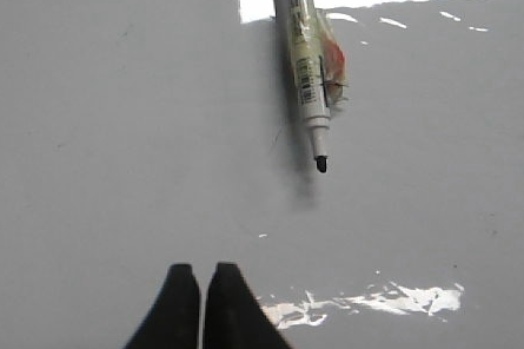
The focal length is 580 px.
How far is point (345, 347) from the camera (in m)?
0.267
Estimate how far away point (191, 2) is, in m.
0.329
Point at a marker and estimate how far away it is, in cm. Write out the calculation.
Location: (303, 27)
Edge pixels: (289, 50), (320, 45)
Size in the image = √((320 − 289)² + (50 − 45)²) = 31 px
Physical size ≈ 1.6 cm
Distance from the camera = focal length × physical size / size in the image = 580 × 1.6 / 31 = 29.9 cm
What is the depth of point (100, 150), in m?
0.302
